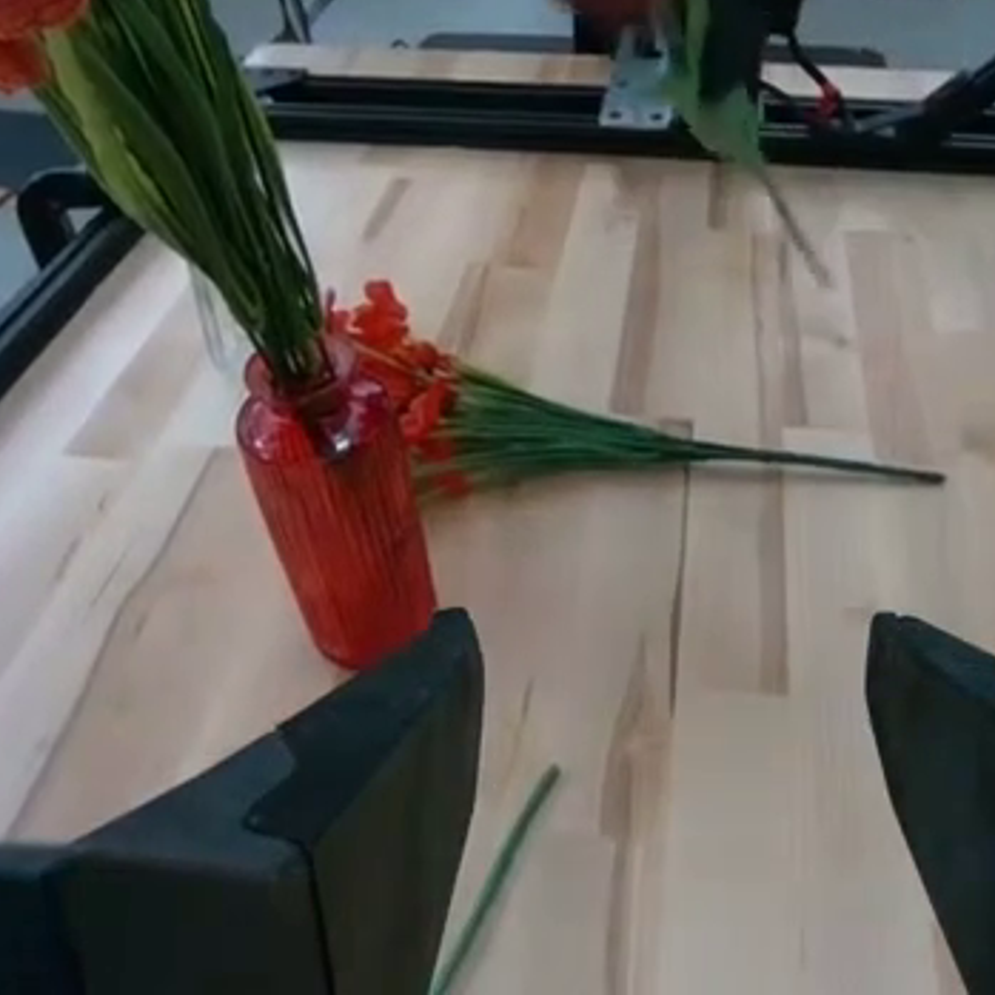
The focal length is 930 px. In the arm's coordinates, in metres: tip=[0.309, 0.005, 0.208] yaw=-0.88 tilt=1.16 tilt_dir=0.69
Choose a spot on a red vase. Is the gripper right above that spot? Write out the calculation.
Red vase: at (323, 449)
Going straight down, the gripper lands: below the image
Gap right in the image: about -0.097 m
Gap up in the image: about 0.156 m
Image right, in the arm's axes = (cos(yaw), sin(yaw)) = (cos(-0.88), sin(-0.88)) = (0.637, -0.771)
Image up, in the arm's axes = (-sin(yaw), cos(yaw)) = (0.771, 0.637)
Move = gap right * image right + gap up * image up = -0.097 * (0.637, -0.771) + 0.156 * (0.771, 0.637) = (0.058, 0.174) m
New position = tip + move = (0.309, 0.005) + (0.058, 0.174) = (0.367, 0.179) m
Distance to move = sqrt(0.058^2 + 0.174^2) = 0.183 m
Lined up (within 0.02 m)? 0.183 >= 0.02, so no
